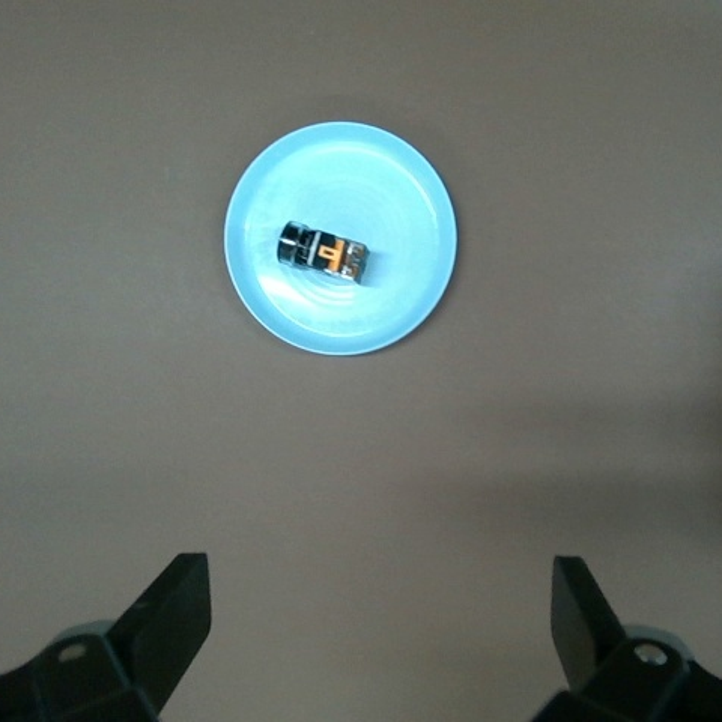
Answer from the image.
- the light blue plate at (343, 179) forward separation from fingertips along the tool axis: 33.0 cm
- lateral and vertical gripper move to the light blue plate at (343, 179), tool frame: 5.0 cm to the left, then 18.8 cm up
